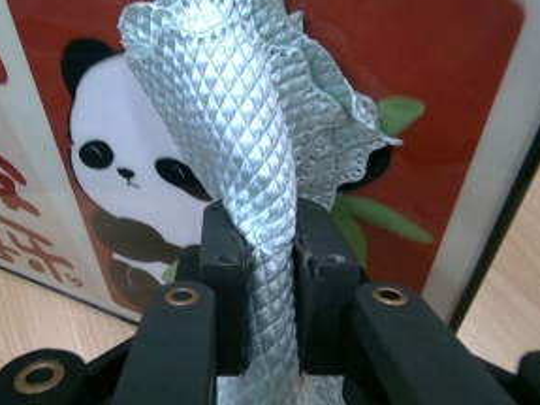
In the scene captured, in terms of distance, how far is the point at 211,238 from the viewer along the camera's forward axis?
3.11 inches

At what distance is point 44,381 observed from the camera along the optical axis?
0.165 feet

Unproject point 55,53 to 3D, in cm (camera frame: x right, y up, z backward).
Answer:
(-6.3, 4.4, -11.5)

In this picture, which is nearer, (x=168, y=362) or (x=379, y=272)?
(x=168, y=362)

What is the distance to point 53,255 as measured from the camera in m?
0.215

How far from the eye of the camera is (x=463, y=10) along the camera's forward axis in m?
0.079

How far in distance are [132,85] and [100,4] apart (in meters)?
0.022

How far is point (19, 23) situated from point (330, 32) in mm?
97

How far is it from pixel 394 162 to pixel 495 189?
0.032 meters

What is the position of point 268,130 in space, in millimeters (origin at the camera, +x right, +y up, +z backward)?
(-1, 14, -79)

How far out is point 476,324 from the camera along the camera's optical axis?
205mm

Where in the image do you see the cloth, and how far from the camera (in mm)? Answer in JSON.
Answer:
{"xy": [245, 106], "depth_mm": 76}

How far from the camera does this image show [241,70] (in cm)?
7.4

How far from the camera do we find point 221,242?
0.079 meters

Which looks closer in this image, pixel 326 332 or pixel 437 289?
pixel 326 332

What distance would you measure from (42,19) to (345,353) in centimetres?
11.5

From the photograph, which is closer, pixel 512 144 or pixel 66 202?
pixel 512 144

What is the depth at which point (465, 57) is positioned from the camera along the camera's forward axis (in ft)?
0.263
